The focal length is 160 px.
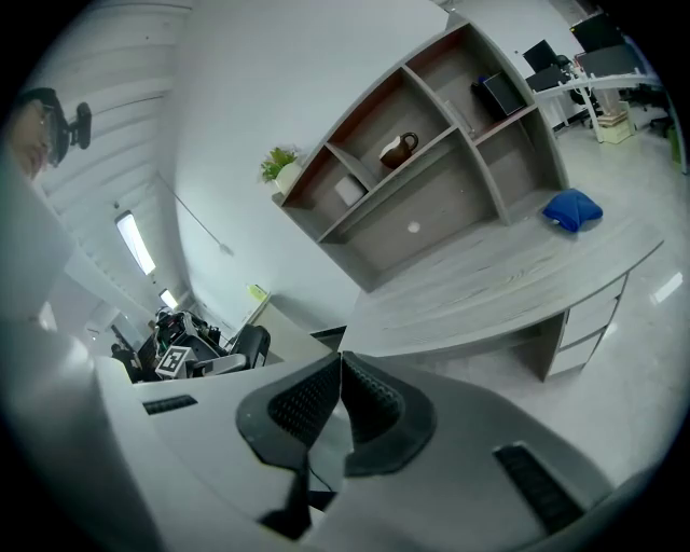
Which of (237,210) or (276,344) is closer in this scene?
(237,210)

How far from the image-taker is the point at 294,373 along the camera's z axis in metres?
0.08

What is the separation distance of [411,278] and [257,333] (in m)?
0.54

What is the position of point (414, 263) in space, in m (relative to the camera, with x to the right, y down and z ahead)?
(0.290, -0.048, 0.651)

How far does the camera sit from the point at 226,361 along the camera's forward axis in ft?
0.71

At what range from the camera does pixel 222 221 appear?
1.09 metres

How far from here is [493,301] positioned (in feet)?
0.96

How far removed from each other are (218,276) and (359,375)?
2.35 metres

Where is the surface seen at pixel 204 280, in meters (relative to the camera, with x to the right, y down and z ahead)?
(-2.262, 0.092, 2.135)

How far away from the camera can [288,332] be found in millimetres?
1164

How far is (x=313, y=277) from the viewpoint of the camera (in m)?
1.10

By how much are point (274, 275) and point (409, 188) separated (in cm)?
114.2

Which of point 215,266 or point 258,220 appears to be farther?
point 215,266

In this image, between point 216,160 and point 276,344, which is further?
point 276,344

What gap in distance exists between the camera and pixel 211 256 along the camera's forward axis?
151.7 cm

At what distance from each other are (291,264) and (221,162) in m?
0.81

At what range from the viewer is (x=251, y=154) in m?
0.65

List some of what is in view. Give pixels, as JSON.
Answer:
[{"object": "table", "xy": [507, 292]}]
